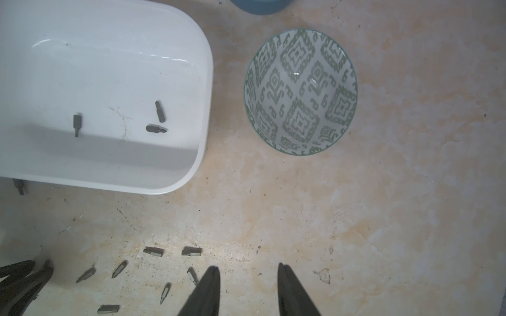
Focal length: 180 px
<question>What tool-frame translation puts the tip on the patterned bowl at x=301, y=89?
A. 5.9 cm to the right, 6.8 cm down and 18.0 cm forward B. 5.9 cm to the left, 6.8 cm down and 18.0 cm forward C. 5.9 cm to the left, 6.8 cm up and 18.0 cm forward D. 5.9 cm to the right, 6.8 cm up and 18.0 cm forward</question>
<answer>D</answer>
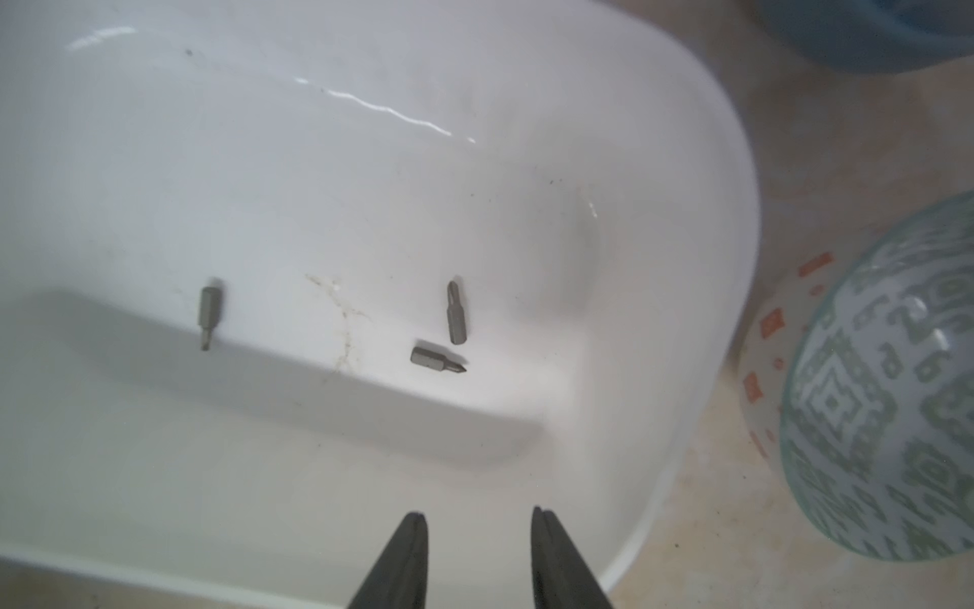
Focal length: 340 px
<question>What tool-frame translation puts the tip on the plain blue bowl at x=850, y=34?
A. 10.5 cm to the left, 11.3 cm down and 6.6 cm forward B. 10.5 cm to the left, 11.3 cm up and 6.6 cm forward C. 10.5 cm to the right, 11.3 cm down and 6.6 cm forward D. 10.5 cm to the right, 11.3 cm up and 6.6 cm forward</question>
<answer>D</answer>
